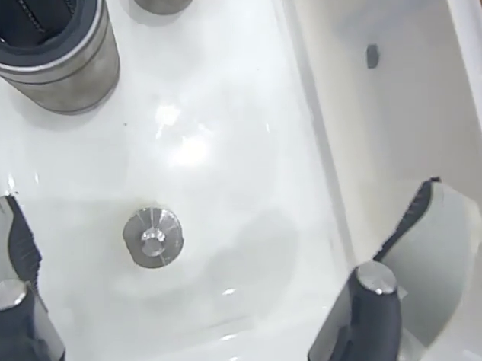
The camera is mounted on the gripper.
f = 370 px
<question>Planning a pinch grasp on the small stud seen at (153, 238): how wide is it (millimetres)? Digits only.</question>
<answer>23</answer>
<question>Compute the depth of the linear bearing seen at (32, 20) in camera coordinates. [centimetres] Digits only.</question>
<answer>15.9</answer>
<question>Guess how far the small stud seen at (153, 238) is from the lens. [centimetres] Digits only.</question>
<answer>14.3</answer>
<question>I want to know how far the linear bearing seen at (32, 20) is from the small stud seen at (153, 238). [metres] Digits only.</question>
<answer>0.110</answer>
